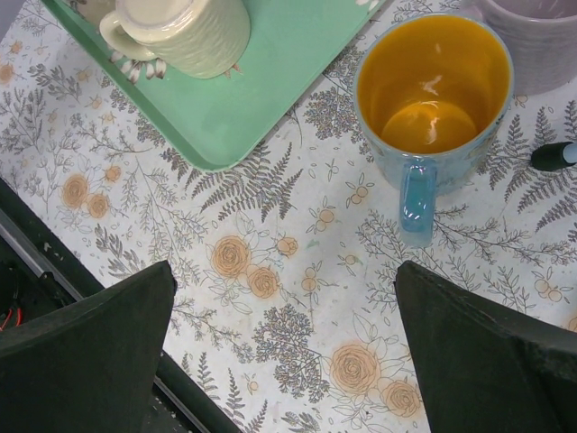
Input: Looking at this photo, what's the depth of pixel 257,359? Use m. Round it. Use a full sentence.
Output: Pixel 257,359 is at a depth of 0.34 metres.
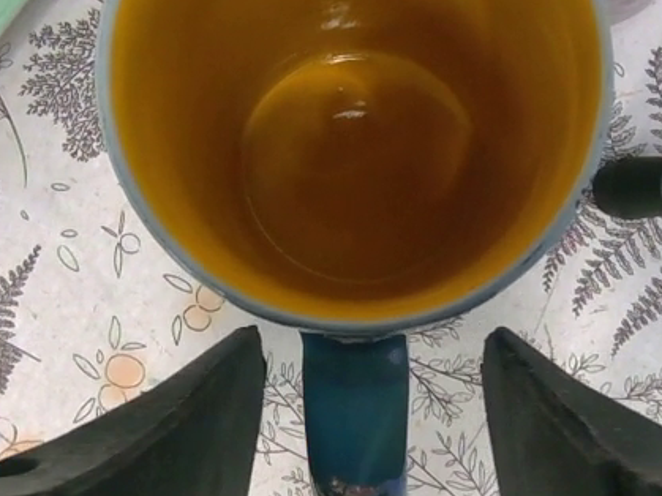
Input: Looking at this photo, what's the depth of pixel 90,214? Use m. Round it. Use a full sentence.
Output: Pixel 90,214 is at a depth of 0.23 metres.
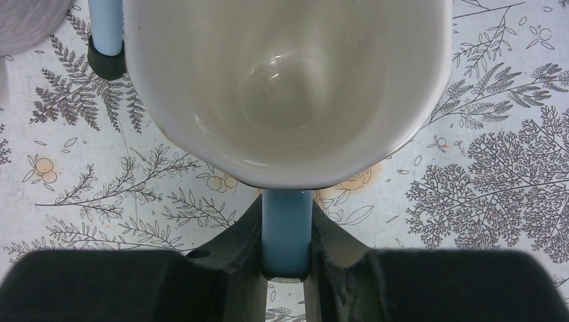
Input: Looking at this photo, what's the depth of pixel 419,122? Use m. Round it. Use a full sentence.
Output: Pixel 419,122 is at a depth of 0.08 metres.
